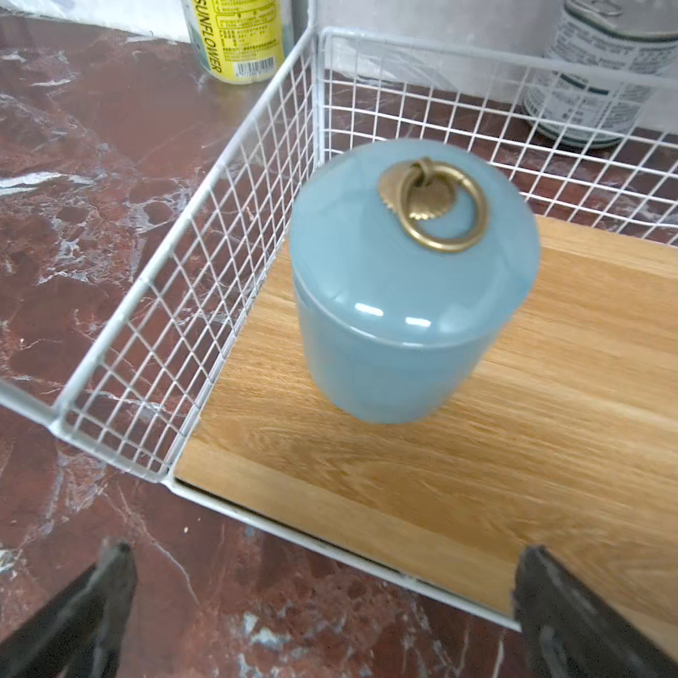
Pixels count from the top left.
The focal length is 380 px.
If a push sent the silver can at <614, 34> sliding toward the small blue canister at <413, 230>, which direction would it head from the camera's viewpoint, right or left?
Left.
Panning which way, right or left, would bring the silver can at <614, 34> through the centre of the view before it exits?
Right.
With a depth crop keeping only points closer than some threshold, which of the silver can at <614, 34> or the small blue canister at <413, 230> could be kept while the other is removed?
The small blue canister.
